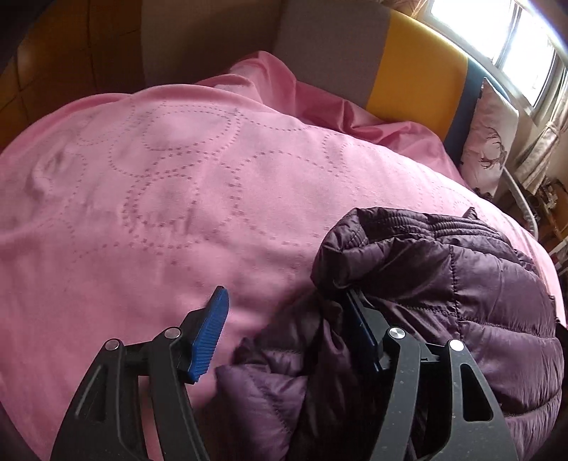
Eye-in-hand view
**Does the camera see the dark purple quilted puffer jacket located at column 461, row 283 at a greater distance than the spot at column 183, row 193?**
Nope

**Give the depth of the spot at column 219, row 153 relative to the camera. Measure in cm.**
17.8 centimetres

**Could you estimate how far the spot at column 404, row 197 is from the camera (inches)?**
8.0 inches

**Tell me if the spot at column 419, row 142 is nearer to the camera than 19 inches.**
Nope

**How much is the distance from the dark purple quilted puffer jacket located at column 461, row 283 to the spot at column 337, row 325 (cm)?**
9.4 centimetres

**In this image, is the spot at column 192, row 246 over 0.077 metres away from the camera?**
Yep

